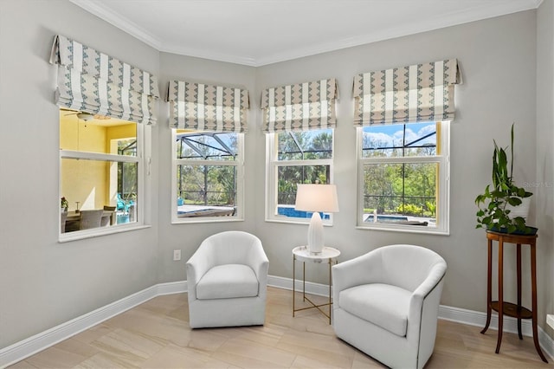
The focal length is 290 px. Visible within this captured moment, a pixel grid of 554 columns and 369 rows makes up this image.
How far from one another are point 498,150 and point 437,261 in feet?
3.66

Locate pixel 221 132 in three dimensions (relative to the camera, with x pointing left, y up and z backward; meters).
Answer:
(0.67, 0.62, -3.48)

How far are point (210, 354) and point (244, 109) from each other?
256cm

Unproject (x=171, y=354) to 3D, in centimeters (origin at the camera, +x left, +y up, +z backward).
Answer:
(76, -124, -212)

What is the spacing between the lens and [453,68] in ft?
8.61

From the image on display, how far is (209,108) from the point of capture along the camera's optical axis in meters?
3.37

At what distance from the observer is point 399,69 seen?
9.35ft

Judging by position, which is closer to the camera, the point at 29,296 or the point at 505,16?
the point at 29,296

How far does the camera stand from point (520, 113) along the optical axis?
8.04 feet

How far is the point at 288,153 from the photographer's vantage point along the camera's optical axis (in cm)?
352

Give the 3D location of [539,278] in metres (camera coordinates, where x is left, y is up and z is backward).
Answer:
(-2.10, -0.75, -2.34)

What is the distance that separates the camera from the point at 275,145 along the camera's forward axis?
3.58 metres

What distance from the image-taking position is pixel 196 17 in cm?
269

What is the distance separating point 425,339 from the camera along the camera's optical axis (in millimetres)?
1927

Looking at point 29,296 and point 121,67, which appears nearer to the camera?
point 29,296

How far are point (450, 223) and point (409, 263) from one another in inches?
25.6

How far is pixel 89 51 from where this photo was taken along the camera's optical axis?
8.06 feet

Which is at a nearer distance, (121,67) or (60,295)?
(60,295)

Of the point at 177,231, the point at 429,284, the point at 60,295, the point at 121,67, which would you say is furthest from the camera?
the point at 177,231

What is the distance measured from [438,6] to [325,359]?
2.97m

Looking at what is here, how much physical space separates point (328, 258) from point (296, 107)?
1717 millimetres

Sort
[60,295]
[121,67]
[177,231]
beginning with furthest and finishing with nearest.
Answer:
1. [177,231]
2. [121,67]
3. [60,295]

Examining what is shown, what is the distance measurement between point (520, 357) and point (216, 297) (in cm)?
231
